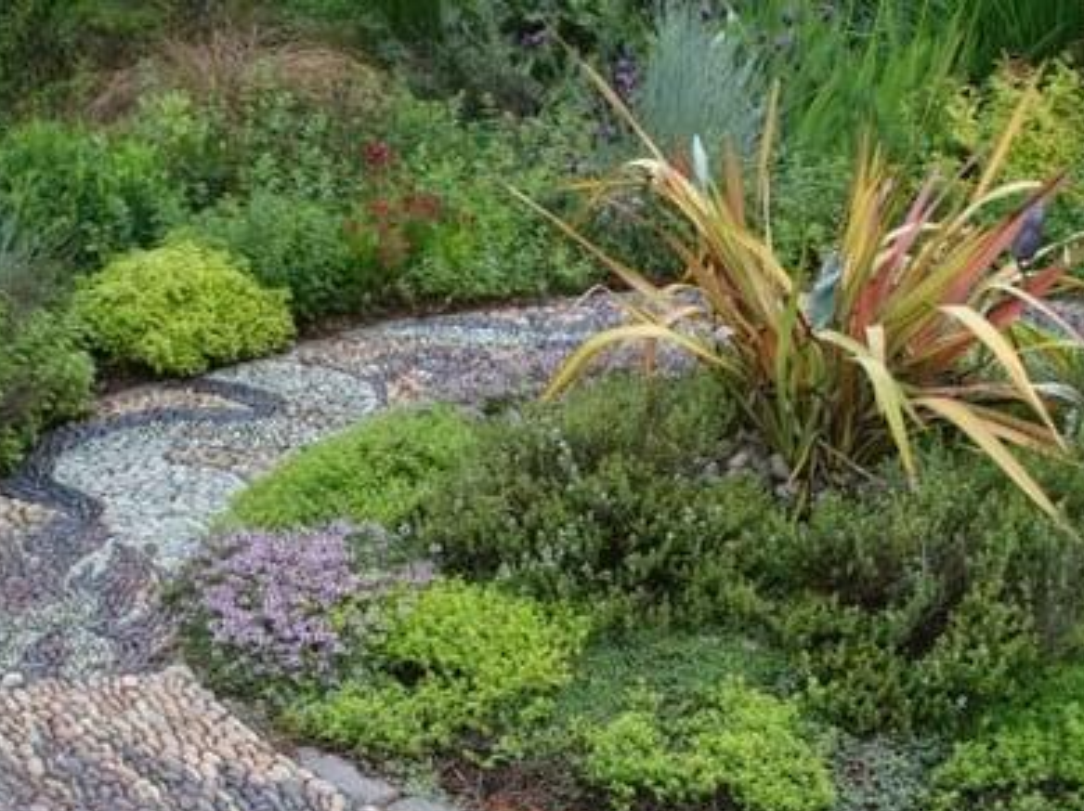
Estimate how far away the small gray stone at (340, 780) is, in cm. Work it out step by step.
Opposite edges: (295, 750), (391, 803)
Actual size ≈ 23.1 cm
Apparent size = √((391 - 295)² + (803 - 750)²) = 110 px
Focal length ≈ 1860 px
Depth = focal length · actual size / apparent size = 1860 · 23.1 / 110 = 390.6 cm
